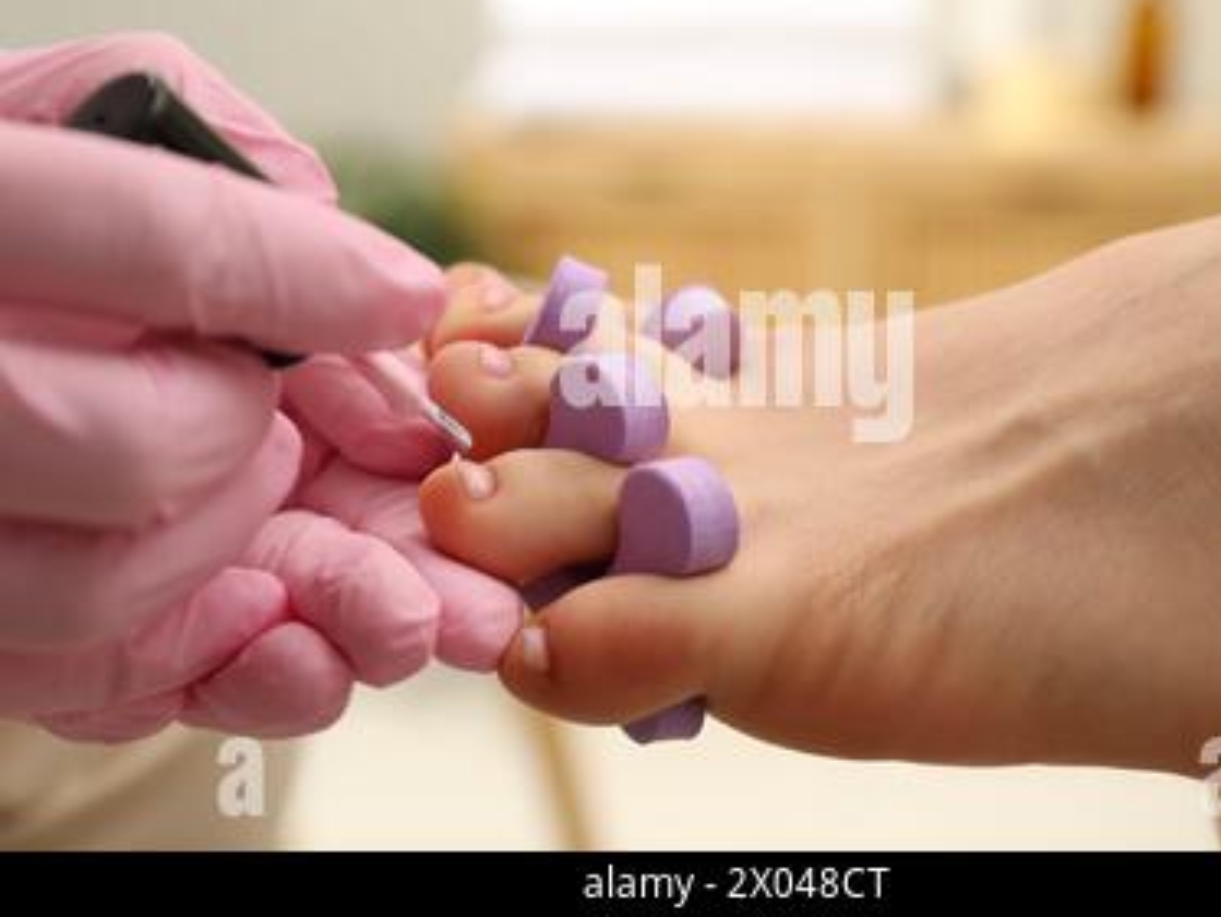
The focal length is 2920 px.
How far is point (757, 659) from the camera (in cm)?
44.6
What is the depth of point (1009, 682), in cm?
45.0
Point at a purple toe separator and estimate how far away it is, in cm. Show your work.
Location: (636, 433)
Edges: (600, 270), (692, 735)
Apparent span = √((692 - 600)² + (735 - 270)²) = 474 px
Actual span ≈ 7.5 cm
Distance = focal length × actual span / apparent span = 2920 × 7.5 / 474 = 46.2 cm
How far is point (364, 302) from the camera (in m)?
0.386
